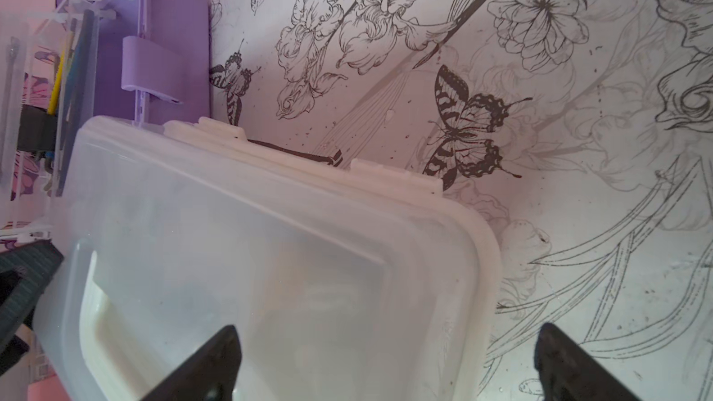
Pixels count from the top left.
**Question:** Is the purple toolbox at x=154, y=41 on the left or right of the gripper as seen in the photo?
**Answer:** left

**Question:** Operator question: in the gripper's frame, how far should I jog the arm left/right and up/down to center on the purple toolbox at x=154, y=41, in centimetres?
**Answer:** left 23.1 / up 6.1

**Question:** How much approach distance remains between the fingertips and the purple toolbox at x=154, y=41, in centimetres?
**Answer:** 25.5

